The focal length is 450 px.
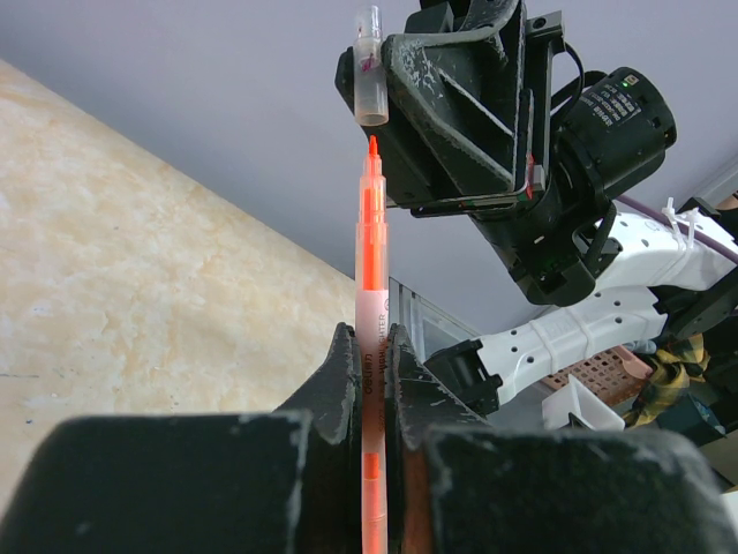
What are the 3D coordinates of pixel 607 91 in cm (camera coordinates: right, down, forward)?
(13.2, -10.5, 25.3)

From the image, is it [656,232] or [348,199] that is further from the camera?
[348,199]

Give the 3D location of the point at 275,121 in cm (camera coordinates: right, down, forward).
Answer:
(-14.4, -22.4, 64.6)

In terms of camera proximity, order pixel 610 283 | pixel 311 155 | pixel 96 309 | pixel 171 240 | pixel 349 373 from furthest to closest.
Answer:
pixel 311 155 > pixel 171 240 > pixel 96 309 > pixel 610 283 > pixel 349 373

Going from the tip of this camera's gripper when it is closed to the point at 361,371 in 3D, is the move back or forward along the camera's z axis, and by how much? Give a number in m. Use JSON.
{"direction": "back", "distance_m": 0.046}

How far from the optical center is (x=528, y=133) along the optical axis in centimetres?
18.7

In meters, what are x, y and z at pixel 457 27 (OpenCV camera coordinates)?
(0.040, -0.120, 0.215)

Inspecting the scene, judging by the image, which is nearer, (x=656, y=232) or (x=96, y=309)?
(x=656, y=232)

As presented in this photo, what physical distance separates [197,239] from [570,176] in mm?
451

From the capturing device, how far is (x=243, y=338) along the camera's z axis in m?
0.508

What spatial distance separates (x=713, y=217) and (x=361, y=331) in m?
0.447

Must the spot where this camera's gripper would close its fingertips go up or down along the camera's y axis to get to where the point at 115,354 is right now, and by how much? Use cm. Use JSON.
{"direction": "down", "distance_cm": 5.0}

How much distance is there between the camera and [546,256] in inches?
11.81

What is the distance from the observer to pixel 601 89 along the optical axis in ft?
0.840

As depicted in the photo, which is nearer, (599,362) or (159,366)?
(159,366)

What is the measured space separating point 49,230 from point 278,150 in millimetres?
325

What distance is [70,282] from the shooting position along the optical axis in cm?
41.9

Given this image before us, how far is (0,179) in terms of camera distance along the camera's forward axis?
1.459 feet

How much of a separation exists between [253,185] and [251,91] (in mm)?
140

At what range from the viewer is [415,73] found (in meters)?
0.134

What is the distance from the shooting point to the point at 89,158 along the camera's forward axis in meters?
0.539

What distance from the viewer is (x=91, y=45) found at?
1.947ft

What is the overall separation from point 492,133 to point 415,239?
23.06 inches

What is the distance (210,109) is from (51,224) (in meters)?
0.281

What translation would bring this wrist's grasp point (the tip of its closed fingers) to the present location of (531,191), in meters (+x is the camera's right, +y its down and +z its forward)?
(0.063, -0.055, 0.036)

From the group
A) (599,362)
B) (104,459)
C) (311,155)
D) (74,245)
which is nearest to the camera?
(104,459)

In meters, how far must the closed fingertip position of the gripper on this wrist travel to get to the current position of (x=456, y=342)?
0.675
